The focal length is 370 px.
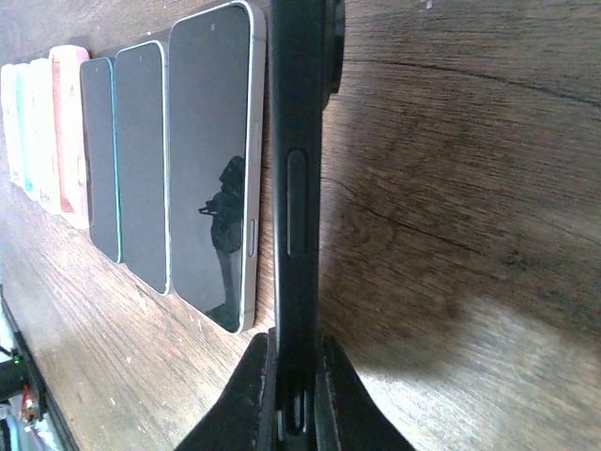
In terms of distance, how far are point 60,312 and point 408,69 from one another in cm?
50.2

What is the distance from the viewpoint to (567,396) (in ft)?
0.297

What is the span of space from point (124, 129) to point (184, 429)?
0.668ft

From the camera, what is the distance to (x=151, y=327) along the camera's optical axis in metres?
0.263

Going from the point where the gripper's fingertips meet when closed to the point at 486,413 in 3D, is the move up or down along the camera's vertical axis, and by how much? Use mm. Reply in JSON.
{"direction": "down", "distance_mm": 20}

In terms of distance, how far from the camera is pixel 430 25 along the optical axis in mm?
104

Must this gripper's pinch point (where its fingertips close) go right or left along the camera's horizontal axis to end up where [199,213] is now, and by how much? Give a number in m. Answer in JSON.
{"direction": "left", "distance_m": 0.052}

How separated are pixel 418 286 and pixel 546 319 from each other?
0.035m

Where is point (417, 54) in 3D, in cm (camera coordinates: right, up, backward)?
(3.5, 5.1, -10.7)

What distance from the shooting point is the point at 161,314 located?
9.83 inches

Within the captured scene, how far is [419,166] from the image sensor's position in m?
0.111

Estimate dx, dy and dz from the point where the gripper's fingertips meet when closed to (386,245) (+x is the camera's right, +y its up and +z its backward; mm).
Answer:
(28, 28, -27)

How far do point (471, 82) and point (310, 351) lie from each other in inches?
3.22

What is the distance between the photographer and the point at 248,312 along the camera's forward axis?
17.2 centimetres

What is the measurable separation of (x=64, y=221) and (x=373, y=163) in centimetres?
39.1

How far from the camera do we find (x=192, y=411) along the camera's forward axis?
23.4cm

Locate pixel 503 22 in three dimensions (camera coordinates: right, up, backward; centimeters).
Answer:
(5.2, 5.1, -9.1)

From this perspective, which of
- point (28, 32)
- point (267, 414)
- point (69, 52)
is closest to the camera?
point (267, 414)

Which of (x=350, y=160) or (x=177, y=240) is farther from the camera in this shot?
(x=177, y=240)

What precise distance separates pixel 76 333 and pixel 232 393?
0.431 metres

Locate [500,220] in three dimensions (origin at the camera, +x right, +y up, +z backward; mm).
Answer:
(54, 1, -97)

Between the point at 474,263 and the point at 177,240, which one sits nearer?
the point at 474,263

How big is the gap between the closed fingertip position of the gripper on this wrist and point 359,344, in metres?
0.045

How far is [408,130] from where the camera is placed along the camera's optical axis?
112 mm

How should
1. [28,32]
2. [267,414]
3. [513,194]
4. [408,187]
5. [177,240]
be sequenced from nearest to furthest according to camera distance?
1. [267,414]
2. [513,194]
3. [408,187]
4. [177,240]
5. [28,32]

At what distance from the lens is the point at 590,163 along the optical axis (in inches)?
3.25
